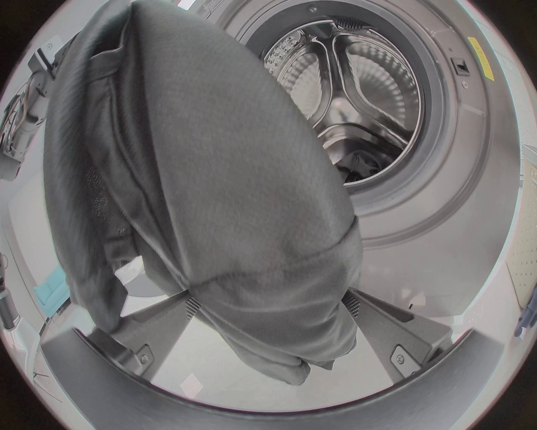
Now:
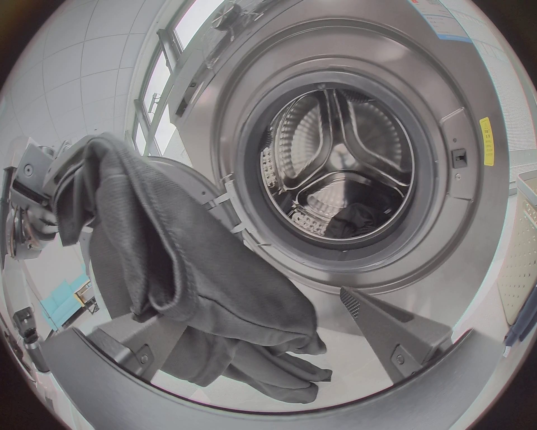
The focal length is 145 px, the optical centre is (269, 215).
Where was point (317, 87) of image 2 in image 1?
[310, 9]
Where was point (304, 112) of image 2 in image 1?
[304, 69]
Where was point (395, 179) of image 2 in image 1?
[401, 138]
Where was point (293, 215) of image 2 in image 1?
hidden
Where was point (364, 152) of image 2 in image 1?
[366, 107]
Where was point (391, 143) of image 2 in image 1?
[395, 100]
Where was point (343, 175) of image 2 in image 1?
[344, 130]
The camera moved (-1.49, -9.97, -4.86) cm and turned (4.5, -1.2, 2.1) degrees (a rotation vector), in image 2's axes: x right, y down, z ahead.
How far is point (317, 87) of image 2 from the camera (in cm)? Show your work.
In image 1: (310, 9)
Lens distortion: too large to triangulate
Depth ≈ 14.1 cm
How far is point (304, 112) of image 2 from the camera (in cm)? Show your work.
In image 1: (304, 69)
Lens distortion: too large to triangulate
Depth ≈ 41.1 cm
